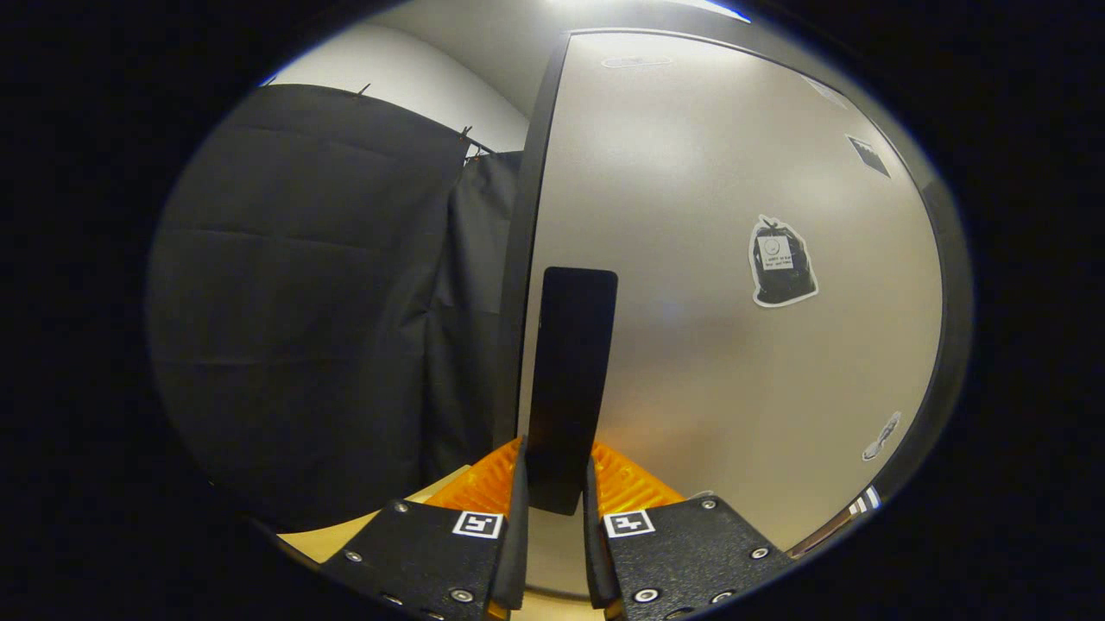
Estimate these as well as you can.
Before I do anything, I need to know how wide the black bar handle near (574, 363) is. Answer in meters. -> 0.032 meters
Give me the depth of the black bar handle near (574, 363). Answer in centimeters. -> 11.8 centimeters
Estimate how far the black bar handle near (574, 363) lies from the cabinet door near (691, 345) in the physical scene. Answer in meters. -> 0.069 meters
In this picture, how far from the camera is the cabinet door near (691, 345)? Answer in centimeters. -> 13.7 centimeters
